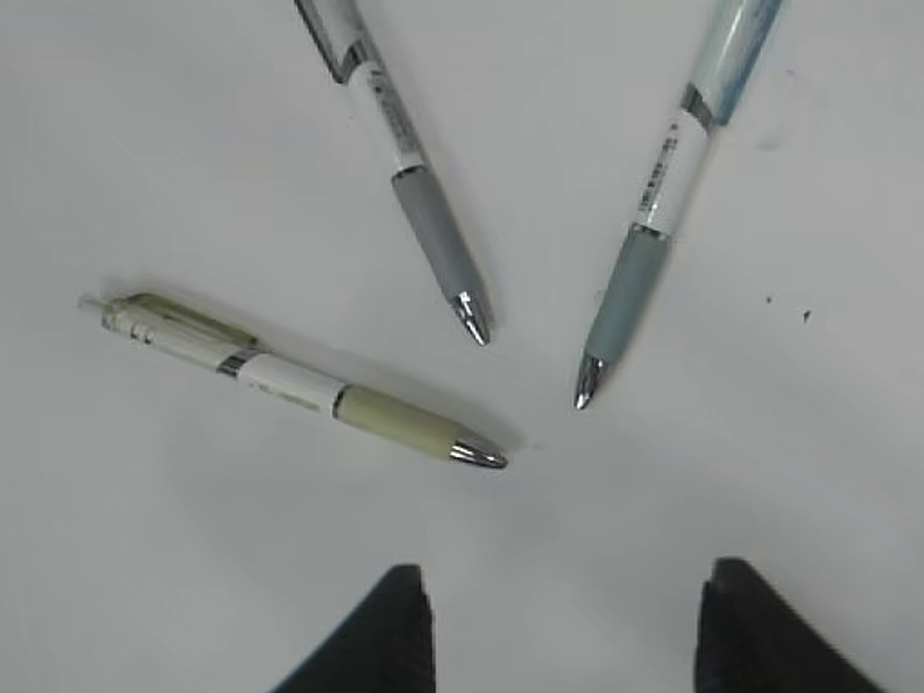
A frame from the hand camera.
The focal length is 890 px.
- How far ahead of the fingertips is the pale blue pen at pixel (683, 153), measured along the gripper's pointing direction? Tell me briefly.
- 15 centimetres along the approach axis.
- Give the two-axis move, ignoring depth, that centers the gripper on the pale blue pen at pixel (683, 153). Answer in a sentence.
- You'd go 4 centimetres to the right and 3 centimetres up.
